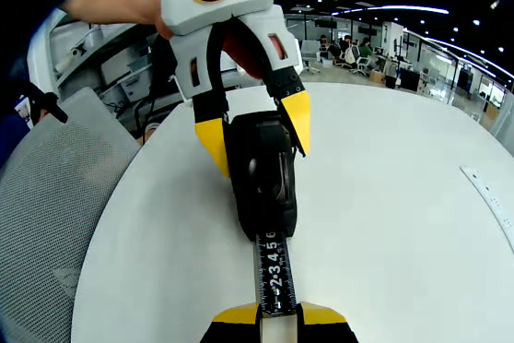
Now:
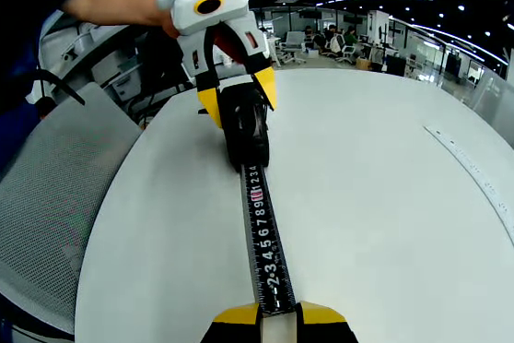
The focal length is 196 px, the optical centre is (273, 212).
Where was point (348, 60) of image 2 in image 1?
[362, 72]
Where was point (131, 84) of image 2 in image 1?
[140, 85]
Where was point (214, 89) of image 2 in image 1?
[219, 121]
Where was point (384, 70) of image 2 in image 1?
[398, 84]
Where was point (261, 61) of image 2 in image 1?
[290, 80]
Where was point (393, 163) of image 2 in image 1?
[436, 228]
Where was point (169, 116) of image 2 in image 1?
[171, 131]
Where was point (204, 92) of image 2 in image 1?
[205, 124]
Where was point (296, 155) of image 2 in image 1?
[326, 215]
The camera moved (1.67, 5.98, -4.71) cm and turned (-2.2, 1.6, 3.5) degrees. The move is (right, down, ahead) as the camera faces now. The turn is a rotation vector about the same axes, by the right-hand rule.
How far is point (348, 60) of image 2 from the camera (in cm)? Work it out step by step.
In image 1: (362, 72)
Lens distortion: too large to triangulate
Depth by eye ≈ 337.8 cm
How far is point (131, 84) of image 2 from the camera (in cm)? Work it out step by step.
In image 1: (140, 85)
Lens distortion: too large to triangulate
Depth by eye ≈ 88.3 cm
